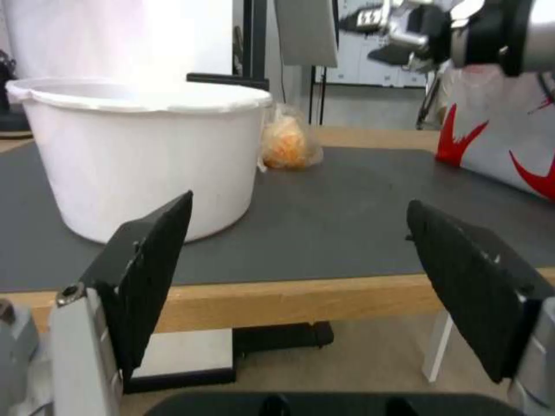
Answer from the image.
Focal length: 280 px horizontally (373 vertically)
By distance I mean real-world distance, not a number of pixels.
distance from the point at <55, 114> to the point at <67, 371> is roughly 197 mm
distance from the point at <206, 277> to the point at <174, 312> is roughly 31 mm
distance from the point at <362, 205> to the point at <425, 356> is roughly 1104 mm
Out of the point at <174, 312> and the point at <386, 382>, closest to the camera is the point at <174, 312>.
